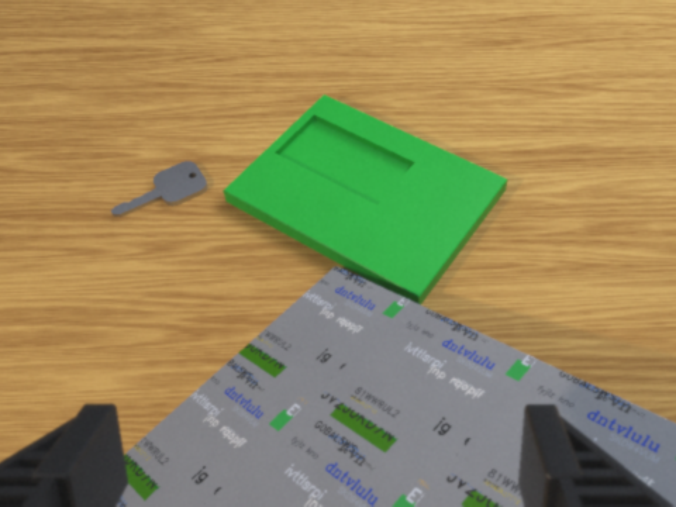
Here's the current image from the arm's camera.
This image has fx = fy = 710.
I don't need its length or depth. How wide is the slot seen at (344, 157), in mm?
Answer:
35 mm.
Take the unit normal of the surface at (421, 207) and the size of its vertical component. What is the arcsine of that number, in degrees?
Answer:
90°.
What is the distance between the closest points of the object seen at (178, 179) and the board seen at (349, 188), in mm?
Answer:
14 mm.
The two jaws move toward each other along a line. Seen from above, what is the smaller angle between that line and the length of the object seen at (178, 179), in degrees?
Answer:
33°.
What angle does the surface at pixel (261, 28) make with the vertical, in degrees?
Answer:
90°.
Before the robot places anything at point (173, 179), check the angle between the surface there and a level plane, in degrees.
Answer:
0°.
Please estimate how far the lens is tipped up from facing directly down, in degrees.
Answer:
36°.
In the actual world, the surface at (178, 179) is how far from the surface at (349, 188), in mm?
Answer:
92 mm.
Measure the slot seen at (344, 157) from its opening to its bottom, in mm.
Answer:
4 mm.
